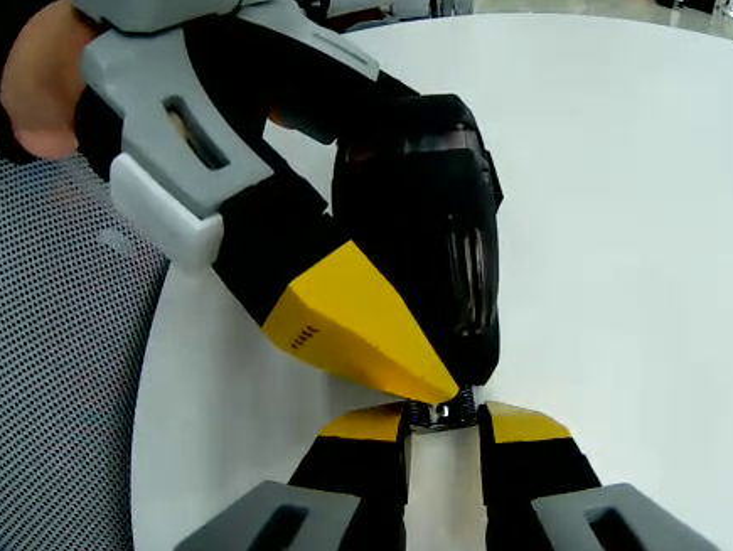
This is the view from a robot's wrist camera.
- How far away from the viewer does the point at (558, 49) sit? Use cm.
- About 26.0 cm.
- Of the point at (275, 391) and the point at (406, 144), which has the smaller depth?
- The point at (406, 144) sits closer.
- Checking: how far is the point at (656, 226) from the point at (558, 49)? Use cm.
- Approximately 23.4 cm.
